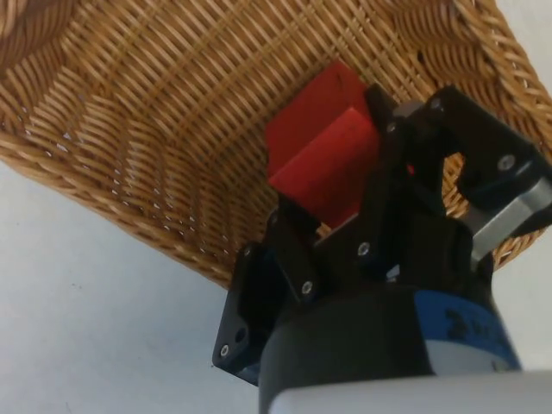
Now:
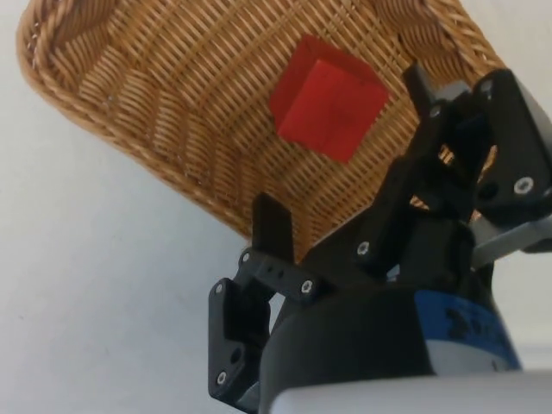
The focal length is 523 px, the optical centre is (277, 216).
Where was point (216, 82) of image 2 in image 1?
[200, 109]
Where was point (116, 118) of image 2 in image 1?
[76, 164]
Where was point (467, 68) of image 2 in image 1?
[505, 96]
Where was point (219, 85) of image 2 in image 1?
[203, 113]
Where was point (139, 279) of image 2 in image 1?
[104, 327]
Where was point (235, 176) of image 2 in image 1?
[222, 219]
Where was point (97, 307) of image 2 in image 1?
[55, 359]
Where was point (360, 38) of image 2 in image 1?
[374, 56]
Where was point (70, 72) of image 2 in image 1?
[13, 108]
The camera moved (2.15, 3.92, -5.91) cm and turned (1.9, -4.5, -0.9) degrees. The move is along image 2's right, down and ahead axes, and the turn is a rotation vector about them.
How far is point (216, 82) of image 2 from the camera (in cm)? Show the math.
In image 1: (200, 109)
Lens distortion: small
Without the rotation = (200, 109) rotated by (-1.9, 4.5, 0.9) degrees = (243, 127)
Parallax in y = 127 − 82 = 45 px
Pixels from centre = 127 − 216 = -89 px
Depth = (focal length × move down − pixels from centre × move ahead) / parallax = (523 × 3.92 − (-89) × (-5.91)) / 45 = (2050.16 − 525.99) / 45 = 1524.17 / 45 = 33.9 cm
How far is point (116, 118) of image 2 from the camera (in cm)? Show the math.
In image 1: (76, 164)
Lens distortion: small
Without the rotation = (76, 164) rotated by (-1.9, 4.5, 0.9) degrees = (123, 180)
Parallax in y = 180 − 118 = 62 px
Pixels from centre = 180 − 216 = -36 px
Depth = (focal length × move down − pixels from centre × move ahead) / parallax = (523 × 3.92 − (-36) × (-5.91)) / 62 = (2050.16 − 212.76) / 62 = 1837.4 / 62 = 29.6 cm
